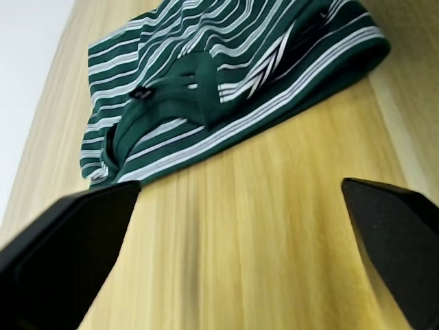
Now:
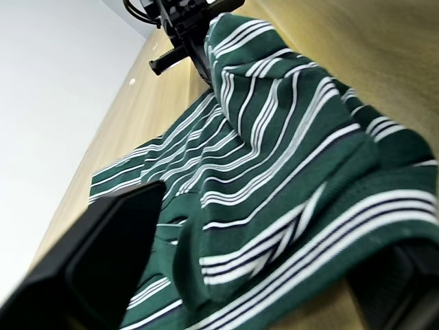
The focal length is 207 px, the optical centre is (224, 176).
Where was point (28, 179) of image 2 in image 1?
[16, 64]
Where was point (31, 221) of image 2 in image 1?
[27, 108]
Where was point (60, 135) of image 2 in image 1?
[41, 17]
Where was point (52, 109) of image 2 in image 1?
out of view
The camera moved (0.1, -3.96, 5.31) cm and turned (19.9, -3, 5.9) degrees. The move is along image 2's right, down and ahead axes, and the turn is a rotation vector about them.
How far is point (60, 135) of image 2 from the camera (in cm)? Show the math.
Match in image 1: (41, 17)
Lens distortion: too large to triangulate
Depth ~ 62.8 cm
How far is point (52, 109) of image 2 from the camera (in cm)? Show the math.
Match in image 1: out of view, so can't triangulate
Depth ~ 64.5 cm
